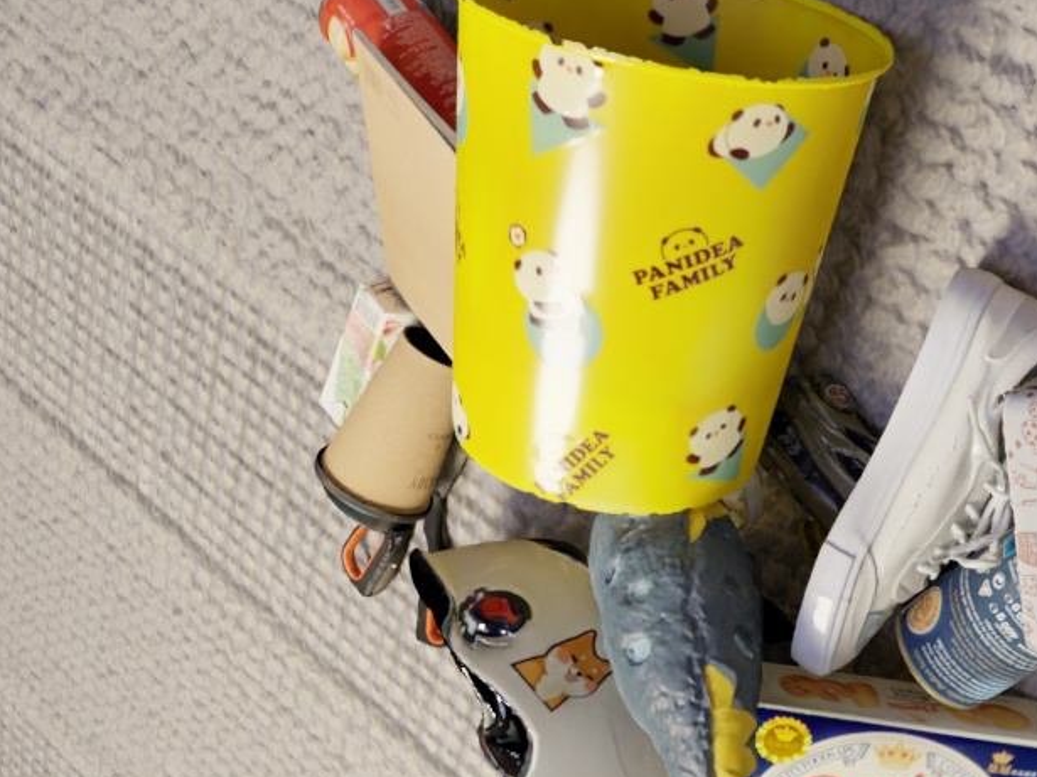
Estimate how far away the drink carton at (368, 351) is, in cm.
115.9
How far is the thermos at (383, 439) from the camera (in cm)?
113.2
